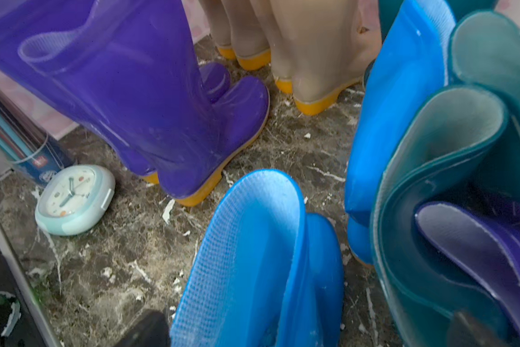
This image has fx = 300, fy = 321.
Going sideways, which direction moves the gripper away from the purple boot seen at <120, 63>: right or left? Right
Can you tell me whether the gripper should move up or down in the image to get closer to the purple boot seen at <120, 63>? Up
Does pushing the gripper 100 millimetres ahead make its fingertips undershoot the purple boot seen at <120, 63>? Yes
